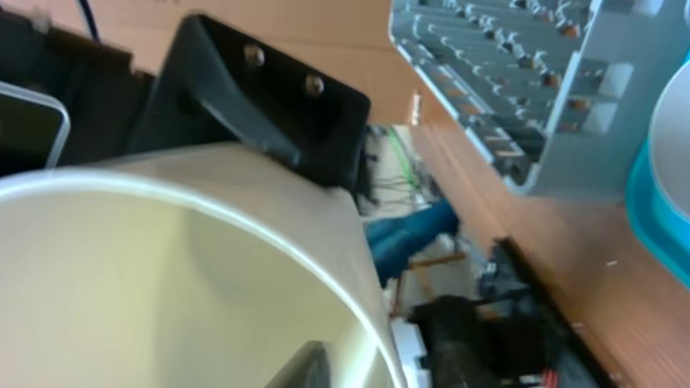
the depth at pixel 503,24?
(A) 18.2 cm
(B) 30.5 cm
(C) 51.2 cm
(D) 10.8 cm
(C) 51.2 cm
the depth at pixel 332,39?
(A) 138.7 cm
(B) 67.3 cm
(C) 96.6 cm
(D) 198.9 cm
(C) 96.6 cm
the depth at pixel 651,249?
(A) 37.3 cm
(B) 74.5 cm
(A) 37.3 cm
